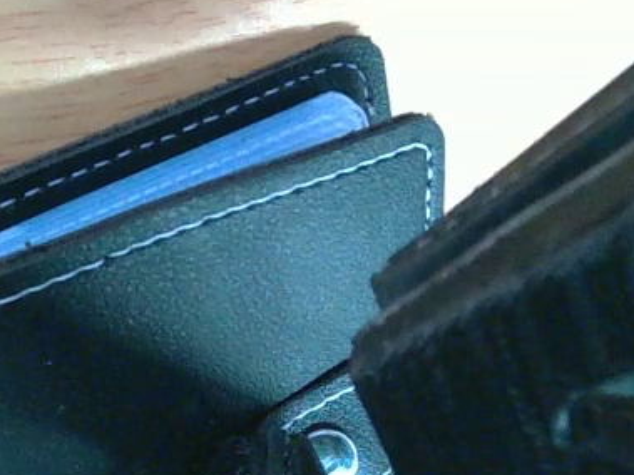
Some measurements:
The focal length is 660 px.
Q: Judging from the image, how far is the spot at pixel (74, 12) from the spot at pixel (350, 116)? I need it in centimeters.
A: 3.7
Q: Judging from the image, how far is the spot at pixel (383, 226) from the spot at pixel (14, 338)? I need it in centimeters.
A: 4.9
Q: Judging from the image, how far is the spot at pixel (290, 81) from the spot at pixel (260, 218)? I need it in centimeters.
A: 2.1
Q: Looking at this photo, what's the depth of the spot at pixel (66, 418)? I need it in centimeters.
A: 7.7
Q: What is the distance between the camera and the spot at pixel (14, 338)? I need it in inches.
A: 2.7
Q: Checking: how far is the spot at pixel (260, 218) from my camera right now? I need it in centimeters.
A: 8.0
